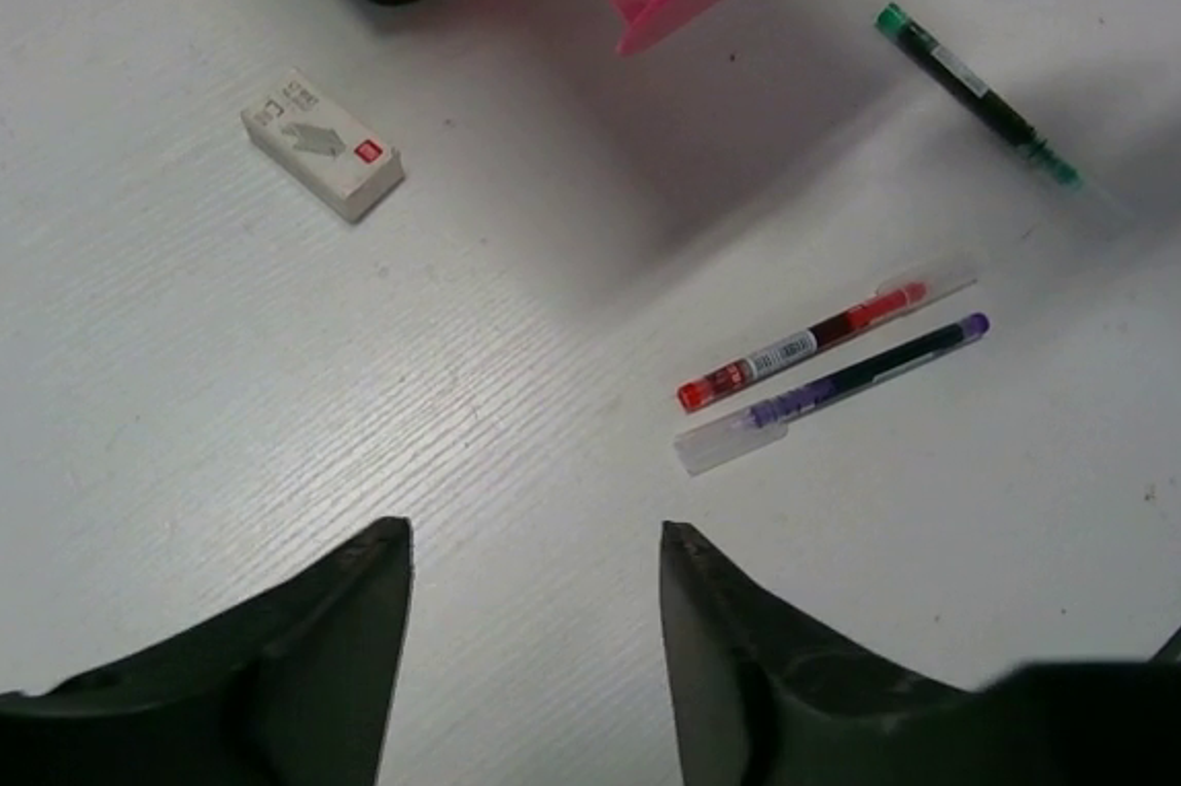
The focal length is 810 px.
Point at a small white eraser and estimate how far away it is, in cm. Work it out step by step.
Location: (344, 163)
Endpoints: (266, 95), (384, 196)
Apparent span = √((384 - 266)² + (196 - 95)²) = 155 px
Physical span ≈ 5.7 cm
Depth = focal length · physical span / apparent span = 810 · 5.7 / 155 = 29.8 cm
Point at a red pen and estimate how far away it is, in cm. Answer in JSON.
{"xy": [949, 274], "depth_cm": 33.7}
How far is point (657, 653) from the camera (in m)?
0.291
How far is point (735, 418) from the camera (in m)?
0.309
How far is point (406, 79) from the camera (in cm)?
33.0
